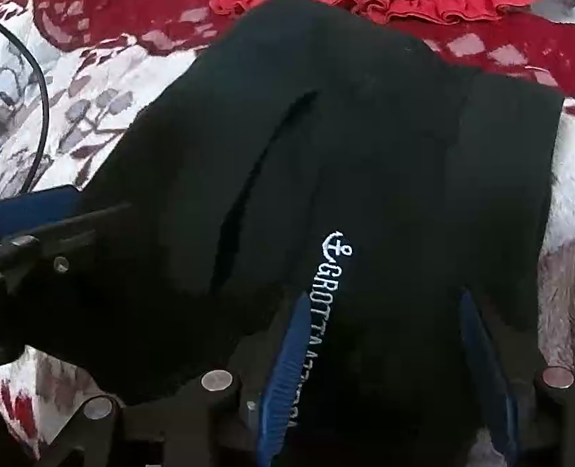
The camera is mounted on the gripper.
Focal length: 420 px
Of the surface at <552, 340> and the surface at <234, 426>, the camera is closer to the surface at <234, 426>.
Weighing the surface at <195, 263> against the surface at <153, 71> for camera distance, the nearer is the surface at <195, 263>.
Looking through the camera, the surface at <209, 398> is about 78 millimetres away.
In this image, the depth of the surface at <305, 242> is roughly 134 millimetres.
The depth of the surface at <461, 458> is 102 millimetres.
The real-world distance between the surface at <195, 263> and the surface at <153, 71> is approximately 237 millimetres.
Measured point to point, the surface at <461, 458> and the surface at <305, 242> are 83 millimetres apart.
